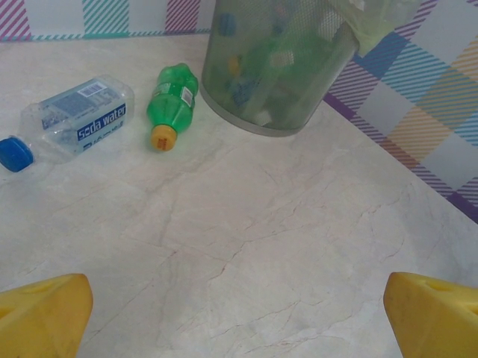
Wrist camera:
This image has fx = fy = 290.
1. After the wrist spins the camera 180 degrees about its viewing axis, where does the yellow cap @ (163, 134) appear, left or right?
right
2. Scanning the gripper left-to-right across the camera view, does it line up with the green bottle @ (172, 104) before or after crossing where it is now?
before
